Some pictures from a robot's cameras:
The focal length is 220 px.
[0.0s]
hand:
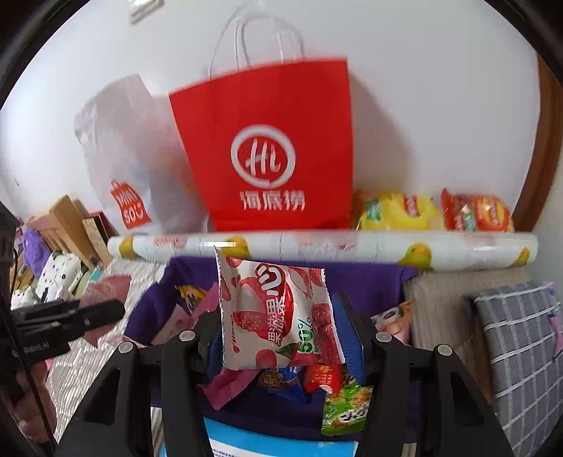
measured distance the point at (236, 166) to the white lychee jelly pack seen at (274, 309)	22.1 cm
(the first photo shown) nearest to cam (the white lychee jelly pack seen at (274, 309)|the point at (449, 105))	The white lychee jelly pack seen at (274, 309)
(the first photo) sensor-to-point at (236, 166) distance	27.2 cm
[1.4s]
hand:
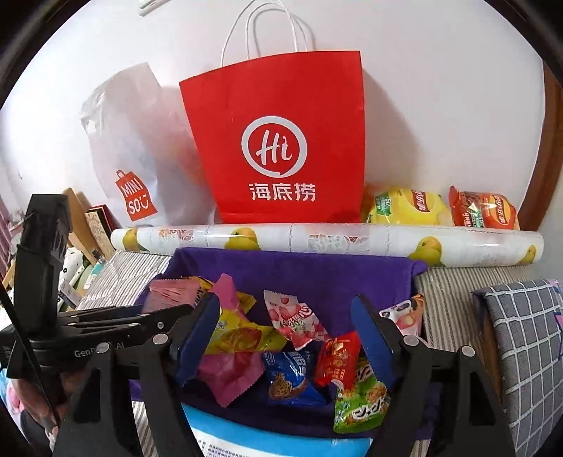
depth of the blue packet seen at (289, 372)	17.2 cm
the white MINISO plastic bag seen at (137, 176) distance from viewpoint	28.0 cm
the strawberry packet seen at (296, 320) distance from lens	20.3 cm
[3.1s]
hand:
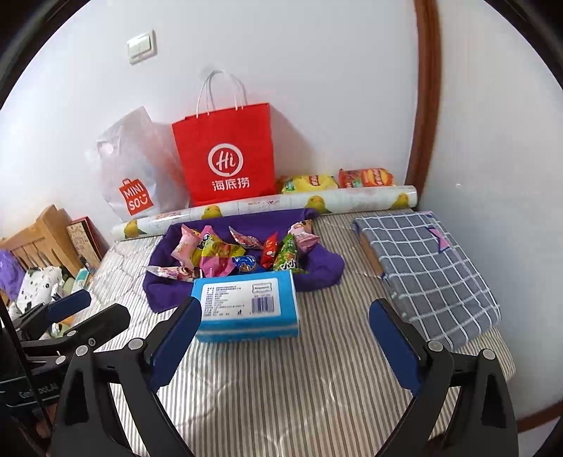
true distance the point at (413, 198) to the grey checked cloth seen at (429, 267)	25.0 cm
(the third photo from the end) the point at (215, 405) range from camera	15.9 cm
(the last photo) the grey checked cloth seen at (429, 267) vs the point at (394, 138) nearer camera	The grey checked cloth seen at (429, 267)
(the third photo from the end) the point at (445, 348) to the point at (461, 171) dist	40.8 cm
